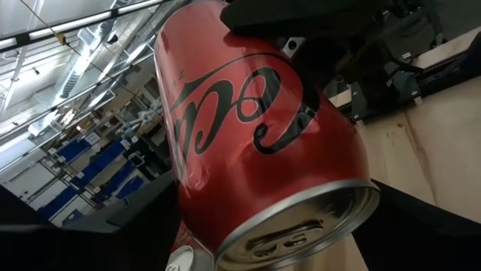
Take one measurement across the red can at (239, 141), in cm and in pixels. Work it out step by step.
True size ≈ 12.0 cm
Opposite edges: (156, 43), (327, 245)
Size in pixels = √((327 − 156)² + (245 − 43)²) = 265 px
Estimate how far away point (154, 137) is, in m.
3.57
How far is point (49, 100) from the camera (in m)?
4.63
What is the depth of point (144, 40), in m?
4.89
